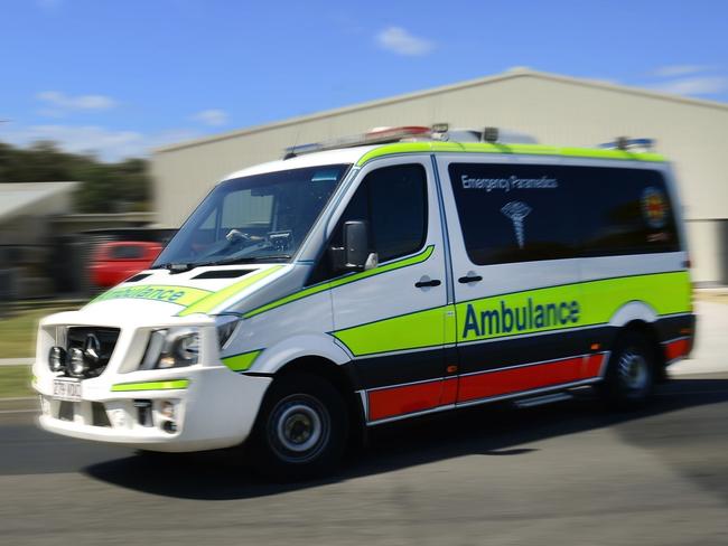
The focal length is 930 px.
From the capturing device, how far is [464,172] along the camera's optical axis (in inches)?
292

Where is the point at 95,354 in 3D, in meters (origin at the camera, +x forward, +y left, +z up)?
(6.13, 1.77, -0.54)

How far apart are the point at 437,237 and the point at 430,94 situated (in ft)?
74.2

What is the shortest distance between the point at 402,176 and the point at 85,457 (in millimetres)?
3356

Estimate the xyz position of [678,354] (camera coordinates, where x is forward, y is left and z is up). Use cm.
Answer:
(923, -312, -81)

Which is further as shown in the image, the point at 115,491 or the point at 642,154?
the point at 642,154

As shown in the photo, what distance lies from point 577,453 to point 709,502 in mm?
1519

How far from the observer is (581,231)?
8.30 meters

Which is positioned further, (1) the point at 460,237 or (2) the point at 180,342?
(1) the point at 460,237

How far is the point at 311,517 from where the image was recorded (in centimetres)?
542

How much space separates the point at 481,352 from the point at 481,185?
1.36m

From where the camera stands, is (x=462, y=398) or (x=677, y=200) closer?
(x=462, y=398)

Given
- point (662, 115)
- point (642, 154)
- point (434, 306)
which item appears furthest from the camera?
point (662, 115)

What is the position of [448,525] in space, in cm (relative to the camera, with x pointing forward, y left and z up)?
(522, -47, -142)

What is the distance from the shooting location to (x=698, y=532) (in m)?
5.02

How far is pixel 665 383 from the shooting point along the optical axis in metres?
10.3

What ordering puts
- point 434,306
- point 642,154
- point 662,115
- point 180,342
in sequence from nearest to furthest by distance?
1. point 180,342
2. point 434,306
3. point 642,154
4. point 662,115

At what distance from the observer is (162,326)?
578 cm

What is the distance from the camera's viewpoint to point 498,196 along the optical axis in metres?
7.64

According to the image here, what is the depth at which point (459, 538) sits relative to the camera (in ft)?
16.3

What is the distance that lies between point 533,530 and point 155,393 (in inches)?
94.5

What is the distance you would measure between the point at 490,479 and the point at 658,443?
186 centimetres

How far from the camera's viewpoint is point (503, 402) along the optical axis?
25.1 feet
